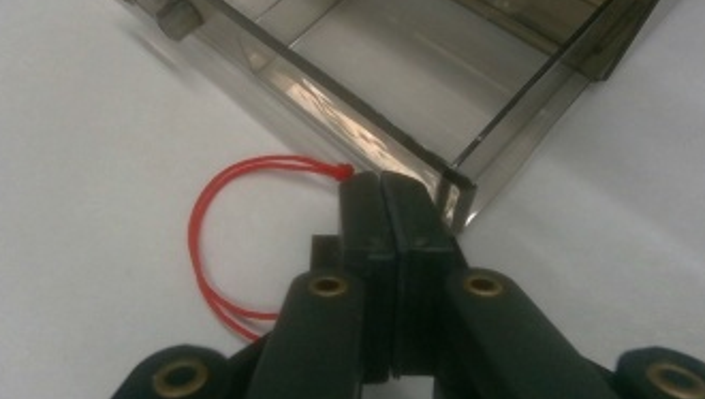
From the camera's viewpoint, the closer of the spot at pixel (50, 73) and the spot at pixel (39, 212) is the spot at pixel (39, 212).
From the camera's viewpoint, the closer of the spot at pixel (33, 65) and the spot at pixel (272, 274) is the spot at pixel (272, 274).
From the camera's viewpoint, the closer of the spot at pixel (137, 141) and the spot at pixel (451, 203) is the spot at pixel (451, 203).
